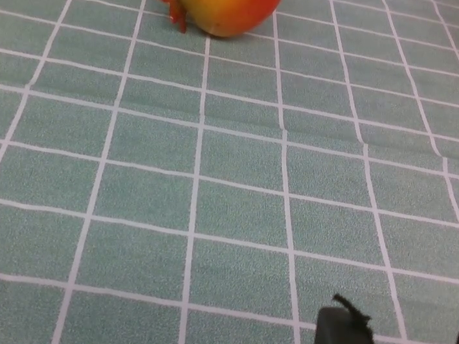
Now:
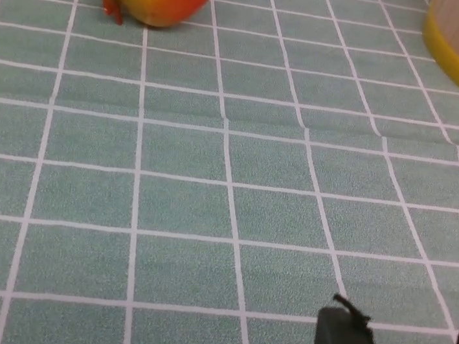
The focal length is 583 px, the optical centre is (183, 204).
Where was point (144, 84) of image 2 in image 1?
[205, 92]
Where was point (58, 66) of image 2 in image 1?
[123, 70]
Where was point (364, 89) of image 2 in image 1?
[425, 108]
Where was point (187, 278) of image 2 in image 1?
[242, 284]
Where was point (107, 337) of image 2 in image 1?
[163, 335]
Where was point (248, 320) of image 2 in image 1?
[302, 330]
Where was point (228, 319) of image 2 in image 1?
[281, 328]
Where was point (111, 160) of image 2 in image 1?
[171, 163]
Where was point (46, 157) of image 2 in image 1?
[110, 157]
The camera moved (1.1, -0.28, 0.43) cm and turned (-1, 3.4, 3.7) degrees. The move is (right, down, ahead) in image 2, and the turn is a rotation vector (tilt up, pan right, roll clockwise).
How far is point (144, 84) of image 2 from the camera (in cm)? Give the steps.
In image 1: (205, 92)
Lens distortion: small
With the camera's turn undone = (205, 92) rotated by (1, -3.4, -3.7) degrees = (163, 81)
Shift in x = 163 - 144 = 19 px
Pixels from centre = 163 - 183 = -20 px
Depth = (focal length * move right - pixels from centre * move ahead) / shift = (583 * 1.1 - (-20) * 0.43) / 19 = (641.3 - (-8.6)) / 19 = 649.9 / 19 = 34.2 cm
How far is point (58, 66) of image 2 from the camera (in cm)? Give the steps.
In image 1: (123, 70)
Lens distortion: small
With the camera's turn undone = (123, 70) rotated by (1, -3.4, -3.7) degrees = (78, 63)
Shift in x = 78 - 58 = 20 px
Pixels from centre = 78 - 183 = -105 px
Depth = (focal length * move right - pixels from centre * move ahead) / shift = (583 * 1.1 - (-105) * 0.43) / 20 = (641.3 - (-45.15)) / 20 = 686.45 / 20 = 34.3 cm
